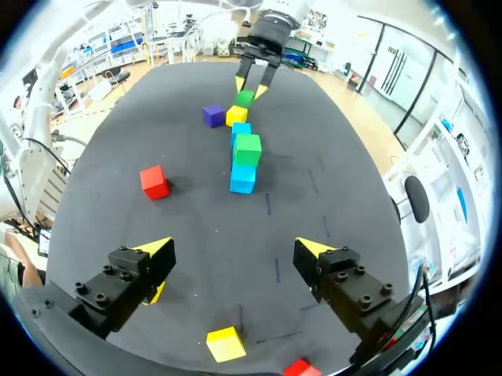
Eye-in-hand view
Rotate this image 180 degrees: would the purple cube at (215,113) then appear lower than the red cube at (154,182)?
=> yes
Which side of the red cube at (154,182), left or right from the camera's view, is farther from the green cube at (246,149) for a hand to reach in?
=> left
If the yellow cube at (238,113) is ranked as less distant from the camera than the green cube at (246,149), is that ranking wrong or correct?
=> wrong
Which has fewer pixel columns between it and the image's left edge: the red cube at (154,182) or the yellow cube at (238,113)?
=> the red cube
